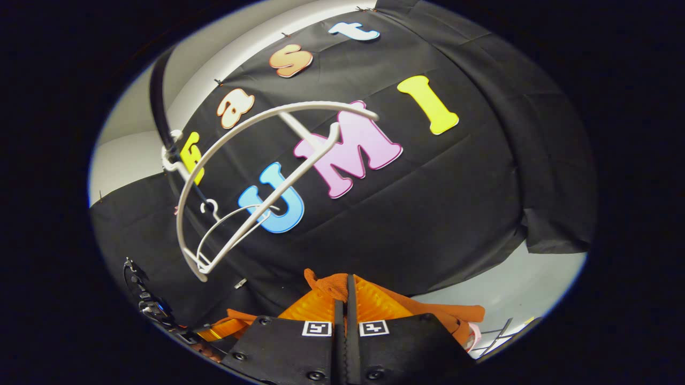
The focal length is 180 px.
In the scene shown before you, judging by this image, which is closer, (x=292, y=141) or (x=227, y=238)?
(x=292, y=141)

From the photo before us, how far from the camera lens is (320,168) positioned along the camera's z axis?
2.109ft

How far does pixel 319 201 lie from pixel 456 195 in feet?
1.853

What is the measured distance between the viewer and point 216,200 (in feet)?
2.547

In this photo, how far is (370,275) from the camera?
731 mm

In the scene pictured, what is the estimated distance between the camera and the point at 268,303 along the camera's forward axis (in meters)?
0.871

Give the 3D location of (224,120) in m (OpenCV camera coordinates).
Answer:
(-0.646, -0.469, 0.672)

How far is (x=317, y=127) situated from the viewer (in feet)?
2.021

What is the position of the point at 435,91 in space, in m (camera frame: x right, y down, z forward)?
(0.379, -0.491, 0.501)

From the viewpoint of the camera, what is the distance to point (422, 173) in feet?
1.951

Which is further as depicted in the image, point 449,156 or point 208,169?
point 208,169

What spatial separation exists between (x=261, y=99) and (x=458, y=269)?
1.404 metres

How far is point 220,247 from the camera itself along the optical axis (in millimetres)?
857

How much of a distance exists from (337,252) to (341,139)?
20.93 inches

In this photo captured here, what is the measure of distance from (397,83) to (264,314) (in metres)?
1.664

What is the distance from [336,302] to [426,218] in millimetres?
637

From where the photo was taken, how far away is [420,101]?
0.525 m

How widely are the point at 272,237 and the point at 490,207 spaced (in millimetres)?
1063

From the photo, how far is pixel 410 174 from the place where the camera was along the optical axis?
602mm

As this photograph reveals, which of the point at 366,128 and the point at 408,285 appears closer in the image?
the point at 366,128

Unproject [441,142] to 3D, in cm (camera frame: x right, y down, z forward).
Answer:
(37.6, -23.8, 55.5)
